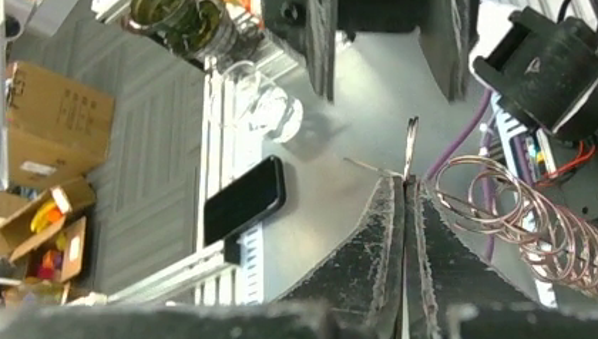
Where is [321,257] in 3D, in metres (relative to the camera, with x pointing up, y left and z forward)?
(-0.098, -0.028, 0.713)

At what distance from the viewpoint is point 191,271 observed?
0.84 m

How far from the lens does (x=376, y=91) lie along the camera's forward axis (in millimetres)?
734

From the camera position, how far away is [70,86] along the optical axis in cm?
309.3

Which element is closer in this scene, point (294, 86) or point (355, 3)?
point (355, 3)

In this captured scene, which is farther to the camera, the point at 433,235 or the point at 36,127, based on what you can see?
the point at 36,127

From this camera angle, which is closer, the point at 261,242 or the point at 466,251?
the point at 466,251

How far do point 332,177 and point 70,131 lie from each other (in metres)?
2.48

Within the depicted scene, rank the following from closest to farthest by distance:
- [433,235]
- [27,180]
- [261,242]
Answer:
[433,235] < [261,242] < [27,180]

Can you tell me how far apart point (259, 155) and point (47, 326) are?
81.8 centimetres

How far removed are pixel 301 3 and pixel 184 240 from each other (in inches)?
86.22

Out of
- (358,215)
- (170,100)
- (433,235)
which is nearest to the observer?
(433,235)

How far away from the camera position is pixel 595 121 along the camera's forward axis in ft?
1.61

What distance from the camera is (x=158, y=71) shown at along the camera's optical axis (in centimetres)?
298.1

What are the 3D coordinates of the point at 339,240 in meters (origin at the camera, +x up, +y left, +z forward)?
(-0.078, -0.048, 0.700)

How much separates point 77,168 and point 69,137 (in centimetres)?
17.8

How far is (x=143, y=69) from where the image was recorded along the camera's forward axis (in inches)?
122.47

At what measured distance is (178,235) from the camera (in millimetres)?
2384

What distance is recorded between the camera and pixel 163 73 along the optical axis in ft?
9.68

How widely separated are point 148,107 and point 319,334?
2.97m

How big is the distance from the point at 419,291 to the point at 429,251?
15mm

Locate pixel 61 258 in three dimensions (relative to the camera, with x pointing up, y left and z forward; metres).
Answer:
(-0.364, 0.967, 2.823)

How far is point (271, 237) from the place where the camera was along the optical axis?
78.6cm
